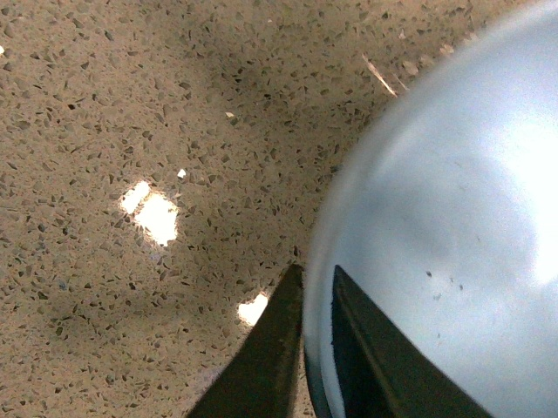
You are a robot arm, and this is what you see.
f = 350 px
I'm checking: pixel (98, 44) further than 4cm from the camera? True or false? true
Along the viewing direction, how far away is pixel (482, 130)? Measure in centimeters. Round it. 11cm
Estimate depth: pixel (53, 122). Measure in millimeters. 104mm
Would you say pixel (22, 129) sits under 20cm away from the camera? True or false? true
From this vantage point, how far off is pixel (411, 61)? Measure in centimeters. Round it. 12cm
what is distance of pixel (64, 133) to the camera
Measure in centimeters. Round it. 10cm
